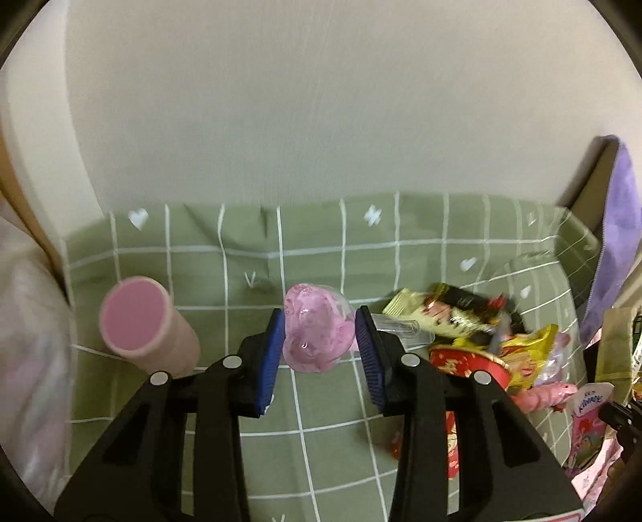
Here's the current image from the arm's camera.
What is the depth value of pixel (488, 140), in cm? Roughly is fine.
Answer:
17
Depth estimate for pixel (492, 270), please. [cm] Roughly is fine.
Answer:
22
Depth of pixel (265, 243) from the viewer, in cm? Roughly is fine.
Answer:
19
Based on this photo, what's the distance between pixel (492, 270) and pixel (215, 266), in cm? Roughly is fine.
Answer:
27
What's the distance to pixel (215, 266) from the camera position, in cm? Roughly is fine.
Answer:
19
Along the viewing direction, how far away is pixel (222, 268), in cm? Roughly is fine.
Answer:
19
